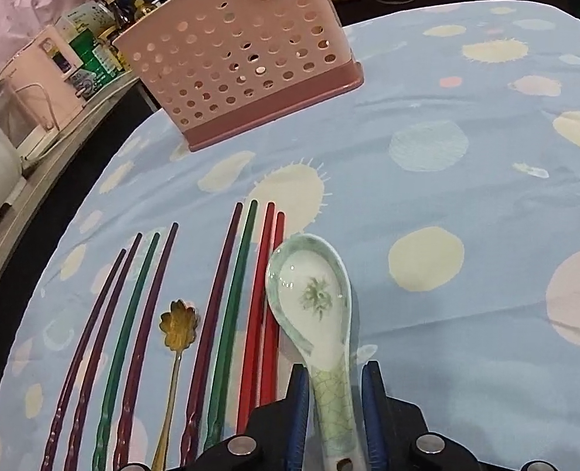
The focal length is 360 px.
If you measured from the camera, would the spot at (315, 222) or the spot at (335, 79) be closer?
Options: the spot at (335, 79) | the spot at (315, 222)
the spot at (315, 222)
ok so the spot at (161, 453) and the spot at (26, 294), which one is further away from the camera in this shot
Options: the spot at (26, 294) | the spot at (161, 453)
the spot at (26, 294)
What's the camera's distance to the spot at (218, 160)?
Options: 7.4cm | 31.4cm | 15.2cm | 3.6cm
31.4cm
How far back from the lens is the spot at (524, 43)?
Options: 14.8cm | 25.1cm
25.1cm
distance from camera to the spot at (59, 137)?
Options: 102.3cm | 163.8cm | 63.9cm | 39.9cm
63.9cm
